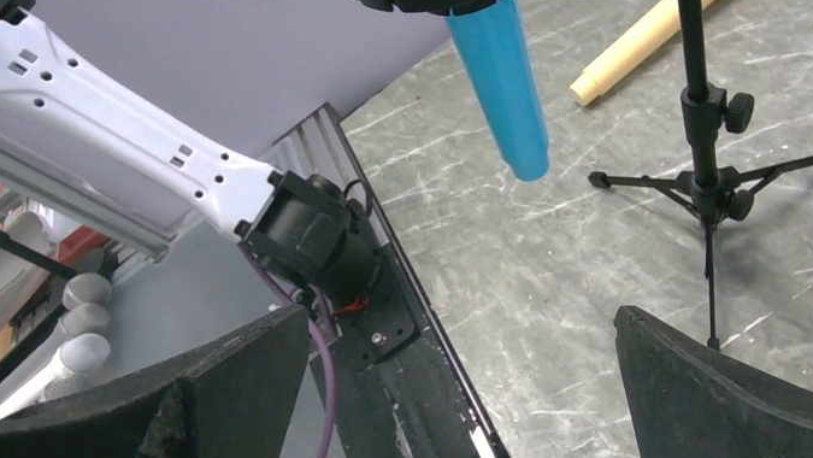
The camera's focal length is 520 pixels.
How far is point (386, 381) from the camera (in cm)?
47.0
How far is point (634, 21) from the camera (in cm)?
55.5
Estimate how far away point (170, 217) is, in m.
0.726
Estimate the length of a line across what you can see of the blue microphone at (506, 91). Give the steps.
Physical size ≈ 3.1 cm
Edge pixels: (478, 102), (534, 82)
Size in the image = √((534 − 478)² + (102 − 82)²) = 59 px
